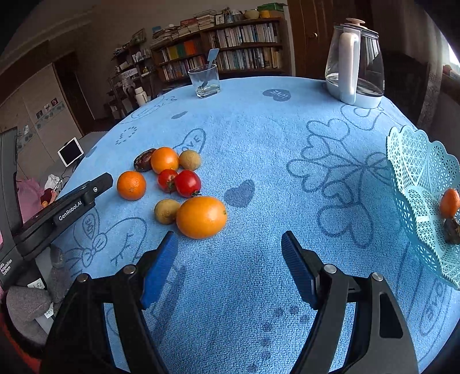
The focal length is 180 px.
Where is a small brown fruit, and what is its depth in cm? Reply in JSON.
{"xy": [167, 212], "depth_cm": 16.2}
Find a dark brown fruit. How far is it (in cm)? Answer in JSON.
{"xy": [144, 160], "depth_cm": 22.3}
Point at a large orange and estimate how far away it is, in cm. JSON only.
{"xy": [201, 217], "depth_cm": 13.9}
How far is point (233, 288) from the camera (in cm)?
12.2
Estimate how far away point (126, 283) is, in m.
0.06
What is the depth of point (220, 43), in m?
1.35
